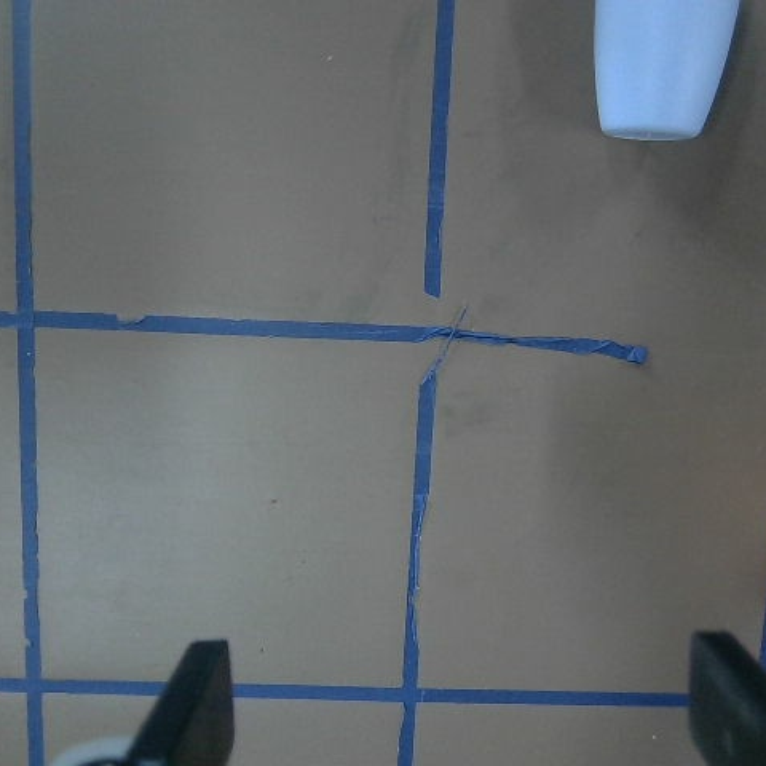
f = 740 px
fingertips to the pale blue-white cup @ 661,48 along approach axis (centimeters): 23.9
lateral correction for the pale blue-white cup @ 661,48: right
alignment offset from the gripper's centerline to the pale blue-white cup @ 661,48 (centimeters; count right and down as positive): (11.8, -20.5)
